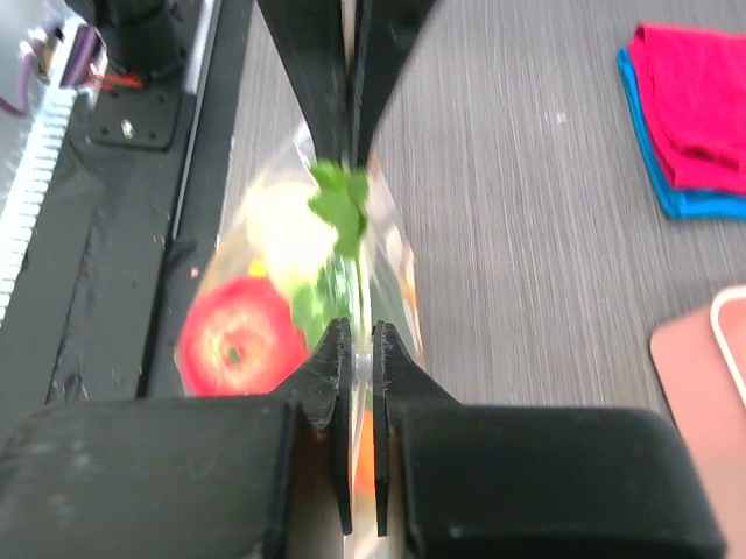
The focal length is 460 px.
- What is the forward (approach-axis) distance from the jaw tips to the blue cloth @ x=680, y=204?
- Still 25.7 cm.
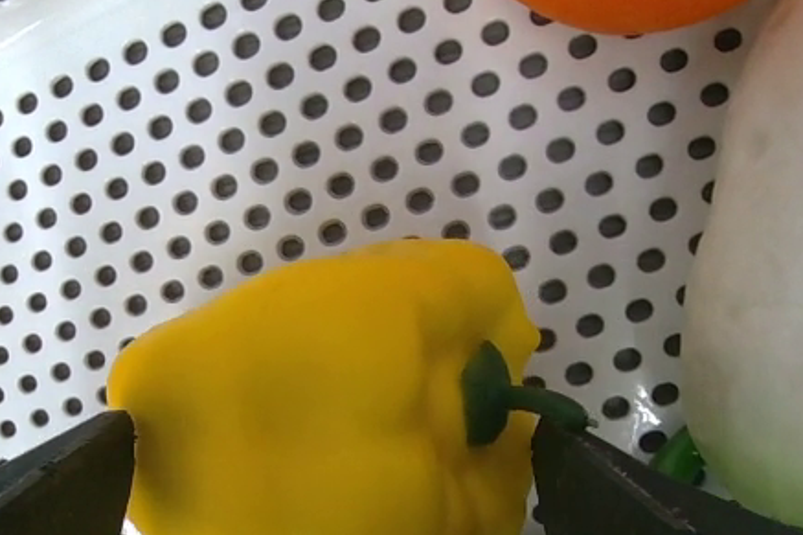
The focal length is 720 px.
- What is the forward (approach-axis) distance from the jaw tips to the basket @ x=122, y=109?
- Still 9.4 cm.
